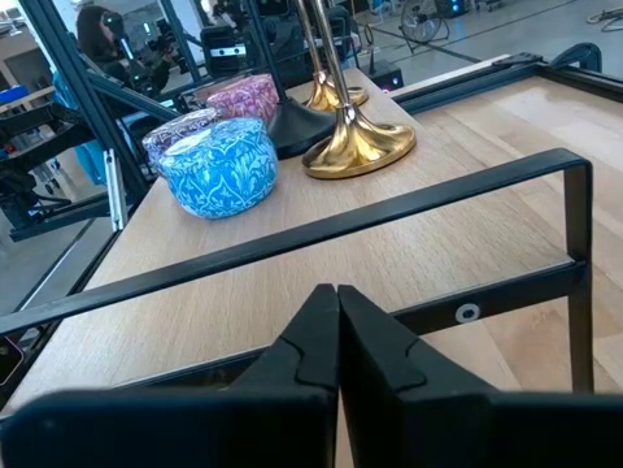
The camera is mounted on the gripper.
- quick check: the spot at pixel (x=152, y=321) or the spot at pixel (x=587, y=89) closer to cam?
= spot at pixel (x=152, y=321)
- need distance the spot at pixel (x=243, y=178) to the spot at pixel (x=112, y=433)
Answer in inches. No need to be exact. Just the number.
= 7
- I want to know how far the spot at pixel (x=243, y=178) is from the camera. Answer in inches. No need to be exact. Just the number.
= 8
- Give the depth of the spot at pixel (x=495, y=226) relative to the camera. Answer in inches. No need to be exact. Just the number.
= 6
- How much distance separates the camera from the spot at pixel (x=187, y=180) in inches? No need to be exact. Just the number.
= 8
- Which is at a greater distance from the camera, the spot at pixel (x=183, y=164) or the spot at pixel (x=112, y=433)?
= spot at pixel (x=183, y=164)
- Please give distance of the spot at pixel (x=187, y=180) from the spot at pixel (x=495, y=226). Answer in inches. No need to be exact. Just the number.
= 6
